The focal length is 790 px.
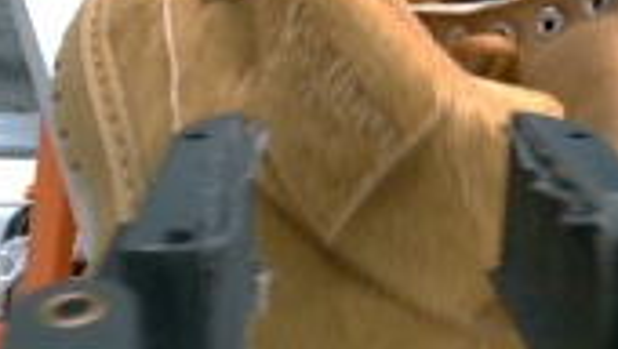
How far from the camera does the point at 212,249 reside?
0.076 meters

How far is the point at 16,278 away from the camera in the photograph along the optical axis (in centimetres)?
37.6

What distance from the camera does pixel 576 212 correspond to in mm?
82

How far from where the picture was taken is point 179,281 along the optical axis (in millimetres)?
75

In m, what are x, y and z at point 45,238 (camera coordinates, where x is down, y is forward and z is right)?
(0.023, 0.297, -0.098)

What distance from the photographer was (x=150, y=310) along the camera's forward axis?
0.249ft

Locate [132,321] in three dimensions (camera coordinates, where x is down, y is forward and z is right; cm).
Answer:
(1.3, 6.9, -1.5)

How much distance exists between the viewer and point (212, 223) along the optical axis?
0.080 metres

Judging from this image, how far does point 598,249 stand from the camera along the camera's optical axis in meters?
0.077

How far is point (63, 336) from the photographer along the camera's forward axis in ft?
0.220

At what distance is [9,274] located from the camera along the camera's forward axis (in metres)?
0.381
